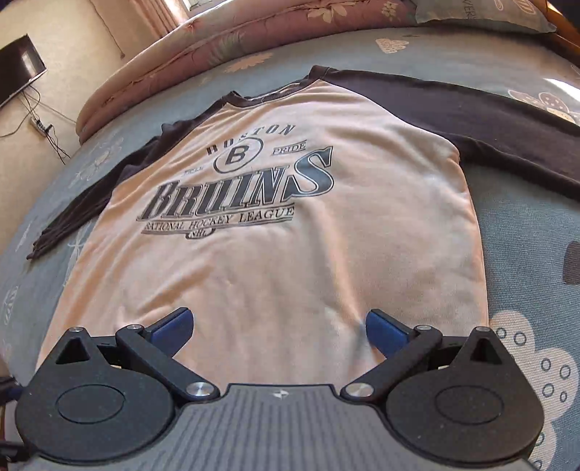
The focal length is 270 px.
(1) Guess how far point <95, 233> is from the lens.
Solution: roughly 0.300 m
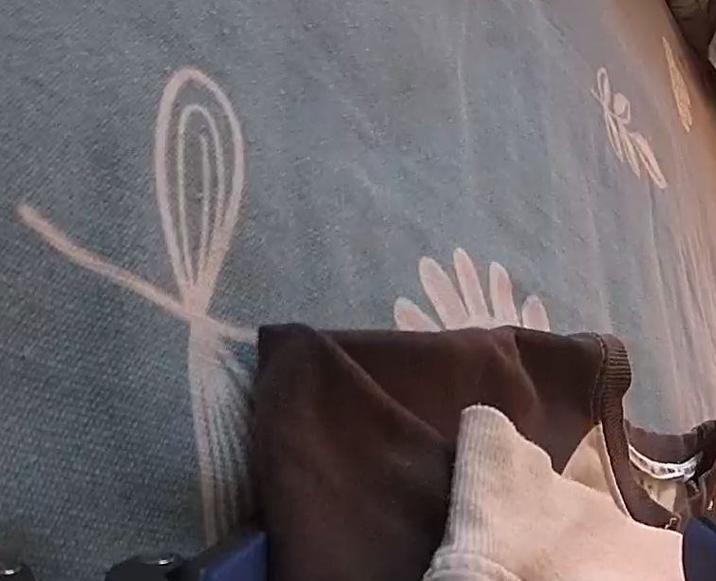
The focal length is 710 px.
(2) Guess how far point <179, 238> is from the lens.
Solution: roughly 0.153 m
